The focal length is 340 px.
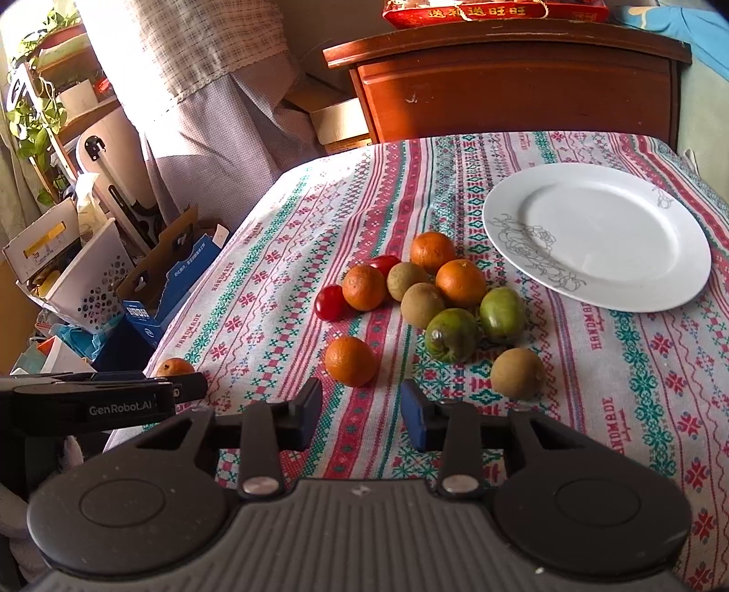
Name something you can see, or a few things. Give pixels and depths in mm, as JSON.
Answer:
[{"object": "separate orange", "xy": [350, 361], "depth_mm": 178}, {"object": "wooden cabinet", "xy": [515, 87], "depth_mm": 315}, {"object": "white plate", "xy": [597, 237], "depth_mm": 209}]

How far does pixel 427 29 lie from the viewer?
28.5cm

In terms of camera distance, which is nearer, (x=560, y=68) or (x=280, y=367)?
(x=280, y=367)

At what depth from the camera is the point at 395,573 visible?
0.036 m

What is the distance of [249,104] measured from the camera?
19.27 inches

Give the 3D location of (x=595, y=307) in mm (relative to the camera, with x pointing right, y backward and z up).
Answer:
(144, -171, -1)

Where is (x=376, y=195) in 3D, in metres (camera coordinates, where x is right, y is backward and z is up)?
(0.017, -0.349, 0.119)

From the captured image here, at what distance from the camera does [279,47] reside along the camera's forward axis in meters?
0.511

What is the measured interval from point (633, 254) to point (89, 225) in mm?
808

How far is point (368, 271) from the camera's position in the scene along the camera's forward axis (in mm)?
223

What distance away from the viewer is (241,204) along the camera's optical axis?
607 millimetres

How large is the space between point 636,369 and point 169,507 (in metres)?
0.204

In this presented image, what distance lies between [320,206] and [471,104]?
0.232 m

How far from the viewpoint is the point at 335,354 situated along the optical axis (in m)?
0.182

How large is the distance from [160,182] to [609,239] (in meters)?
0.734

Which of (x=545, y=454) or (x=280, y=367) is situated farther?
(x=280, y=367)

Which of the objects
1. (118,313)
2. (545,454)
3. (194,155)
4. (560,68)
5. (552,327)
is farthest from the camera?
(118,313)

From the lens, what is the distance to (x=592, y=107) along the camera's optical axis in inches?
11.49
